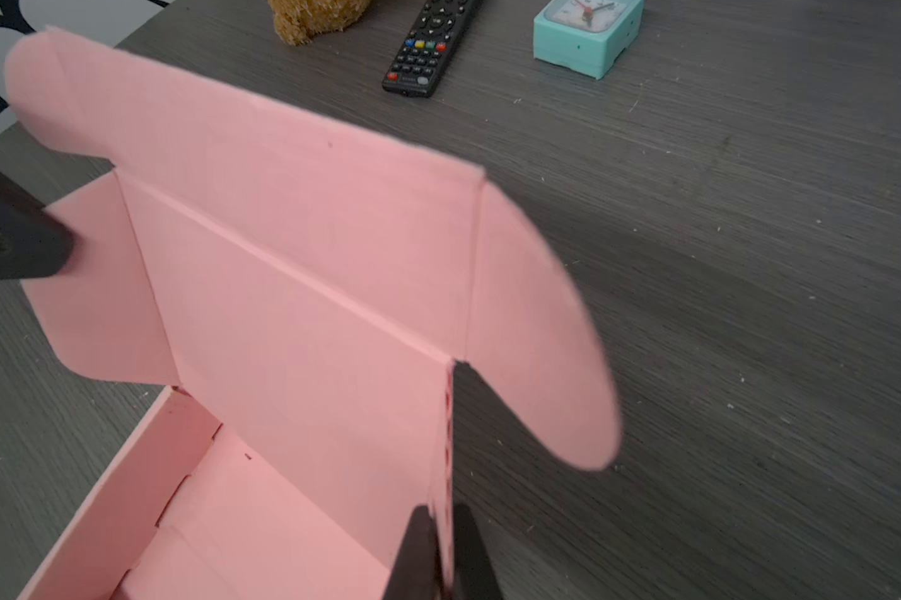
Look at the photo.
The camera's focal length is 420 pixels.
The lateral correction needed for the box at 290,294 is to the left.
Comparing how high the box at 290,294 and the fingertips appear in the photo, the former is higher.
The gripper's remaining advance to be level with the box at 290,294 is 4 centimetres.
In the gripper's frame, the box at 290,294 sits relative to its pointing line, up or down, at 4 centimetres up.
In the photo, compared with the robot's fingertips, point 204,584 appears lower.
